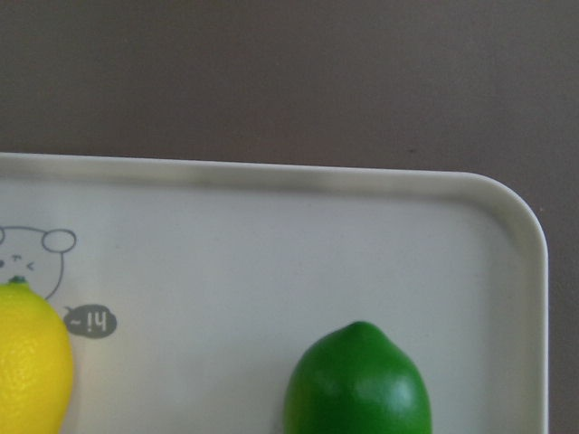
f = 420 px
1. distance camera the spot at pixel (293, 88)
Around 21.1 centimeters.
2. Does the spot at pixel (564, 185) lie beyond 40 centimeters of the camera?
No
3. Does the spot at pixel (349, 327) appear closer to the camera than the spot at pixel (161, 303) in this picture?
Yes
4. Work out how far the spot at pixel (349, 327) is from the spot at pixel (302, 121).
Just about 10.2 centimeters.
